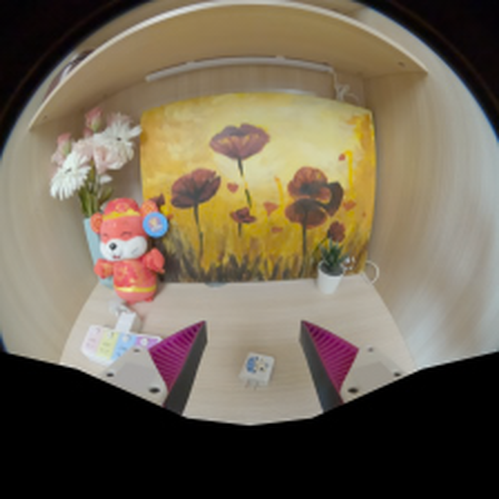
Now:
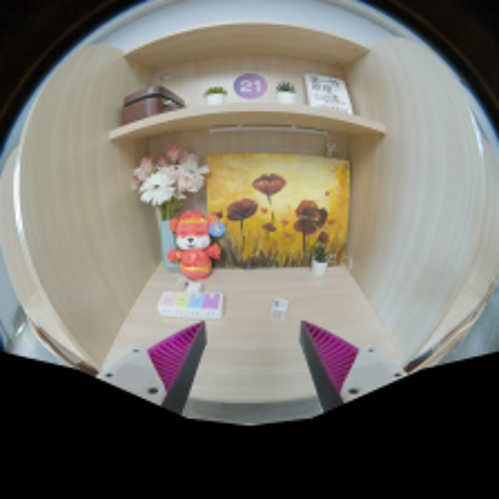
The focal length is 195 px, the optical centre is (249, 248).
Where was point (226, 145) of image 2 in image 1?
[172, 95]
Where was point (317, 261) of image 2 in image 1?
[325, 271]
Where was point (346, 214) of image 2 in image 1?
[371, 194]
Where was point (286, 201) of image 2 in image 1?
[271, 170]
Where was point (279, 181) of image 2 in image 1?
[257, 135]
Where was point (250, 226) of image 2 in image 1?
[210, 215]
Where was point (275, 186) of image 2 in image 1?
[250, 143]
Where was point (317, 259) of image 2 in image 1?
[325, 268]
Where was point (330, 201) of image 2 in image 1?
[348, 171]
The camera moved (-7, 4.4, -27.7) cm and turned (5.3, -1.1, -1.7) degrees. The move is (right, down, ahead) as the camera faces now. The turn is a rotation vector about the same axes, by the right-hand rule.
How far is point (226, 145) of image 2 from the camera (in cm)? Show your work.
Match in image 1: (172, 95)
Lens distortion: too large to triangulate
Estimated depth ≈ 60.6 cm
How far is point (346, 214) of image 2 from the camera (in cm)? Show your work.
Match in image 1: (371, 194)
Lens distortion: too large to triangulate
Estimated depth ≈ 63.3 cm
